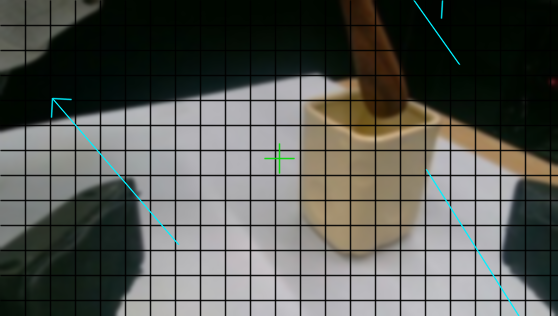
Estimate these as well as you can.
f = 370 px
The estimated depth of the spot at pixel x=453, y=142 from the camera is 19.3 inches.
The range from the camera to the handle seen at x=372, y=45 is 9.5 inches.
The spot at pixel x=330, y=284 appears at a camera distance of 10.7 inches.
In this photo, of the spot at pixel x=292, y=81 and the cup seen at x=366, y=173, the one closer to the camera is the cup seen at x=366, y=173.
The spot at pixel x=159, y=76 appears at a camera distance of 31.8 inches.
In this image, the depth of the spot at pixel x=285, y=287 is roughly 10.6 inches.
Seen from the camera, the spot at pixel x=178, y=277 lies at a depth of 10.9 inches.
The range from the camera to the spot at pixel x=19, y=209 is 13.6 inches.
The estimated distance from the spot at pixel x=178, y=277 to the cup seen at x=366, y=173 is 6.2 inches.
